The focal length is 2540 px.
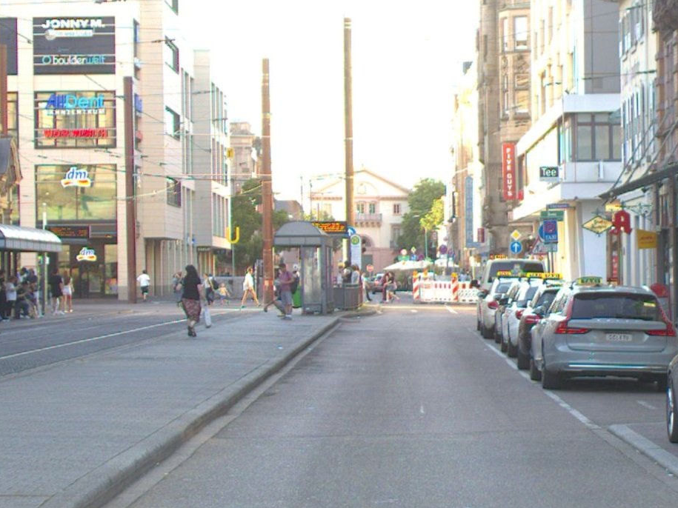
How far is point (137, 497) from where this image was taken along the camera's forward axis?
16.3 meters

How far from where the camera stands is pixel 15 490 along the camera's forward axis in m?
15.3

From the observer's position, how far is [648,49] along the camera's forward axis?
77.9 metres

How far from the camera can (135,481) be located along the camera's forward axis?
1705 centimetres

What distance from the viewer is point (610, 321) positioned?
33940 millimetres

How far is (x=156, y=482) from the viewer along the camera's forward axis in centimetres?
1741
